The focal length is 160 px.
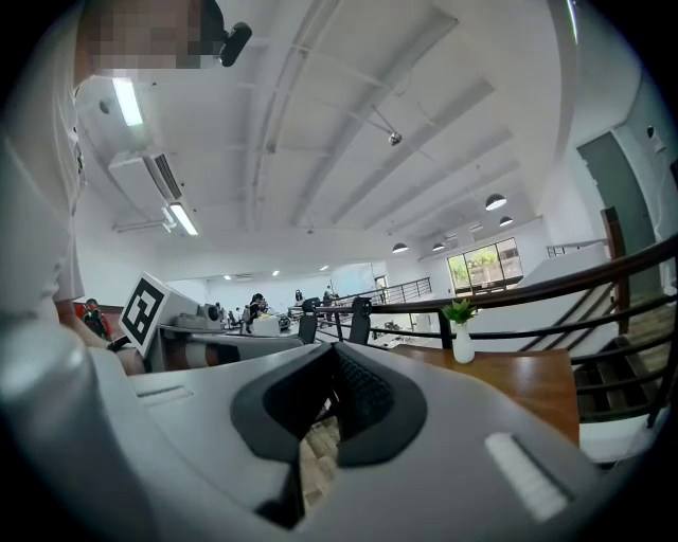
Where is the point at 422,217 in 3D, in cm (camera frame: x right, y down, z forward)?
(324.6, -185.8, 550.4)

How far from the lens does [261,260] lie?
15.428 feet

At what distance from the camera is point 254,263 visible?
15.171 feet

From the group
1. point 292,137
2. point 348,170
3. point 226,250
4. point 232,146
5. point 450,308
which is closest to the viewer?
point 450,308

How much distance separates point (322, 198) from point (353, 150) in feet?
5.610

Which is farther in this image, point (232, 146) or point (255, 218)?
point (255, 218)

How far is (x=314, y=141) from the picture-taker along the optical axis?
2.384 metres

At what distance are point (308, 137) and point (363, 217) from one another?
3755 millimetres

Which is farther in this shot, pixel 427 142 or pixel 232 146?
pixel 427 142

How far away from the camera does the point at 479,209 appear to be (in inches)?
183.46

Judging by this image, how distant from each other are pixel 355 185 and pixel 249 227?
313.4cm

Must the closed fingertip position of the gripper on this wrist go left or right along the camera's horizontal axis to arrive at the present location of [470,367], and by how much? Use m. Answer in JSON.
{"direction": "right", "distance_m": 0.621}

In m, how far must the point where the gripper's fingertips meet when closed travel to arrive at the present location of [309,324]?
1.856

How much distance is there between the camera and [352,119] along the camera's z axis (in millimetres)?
2033

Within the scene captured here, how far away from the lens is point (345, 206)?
4.912 metres

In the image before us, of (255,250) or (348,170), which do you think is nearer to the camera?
(348,170)

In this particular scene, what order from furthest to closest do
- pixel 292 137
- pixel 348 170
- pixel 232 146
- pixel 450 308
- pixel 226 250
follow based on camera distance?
pixel 226 250, pixel 348 170, pixel 292 137, pixel 232 146, pixel 450 308

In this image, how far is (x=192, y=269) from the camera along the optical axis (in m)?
3.849

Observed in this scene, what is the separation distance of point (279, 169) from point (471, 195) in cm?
590.0

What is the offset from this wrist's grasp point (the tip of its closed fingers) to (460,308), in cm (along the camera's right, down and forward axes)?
(60.4, 14.9, 54.1)

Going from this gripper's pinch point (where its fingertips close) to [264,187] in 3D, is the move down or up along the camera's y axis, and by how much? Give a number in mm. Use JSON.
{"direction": "up", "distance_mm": 1608}

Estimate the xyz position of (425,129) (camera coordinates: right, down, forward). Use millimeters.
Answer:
(1747, -2686, 2331)

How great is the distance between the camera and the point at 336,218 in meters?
5.380

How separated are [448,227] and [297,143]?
20.620 ft

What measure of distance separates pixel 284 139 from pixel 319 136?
23.33 inches

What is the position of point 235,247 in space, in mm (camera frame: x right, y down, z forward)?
(-3043, -593, 4404)

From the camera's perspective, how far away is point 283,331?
2.340m
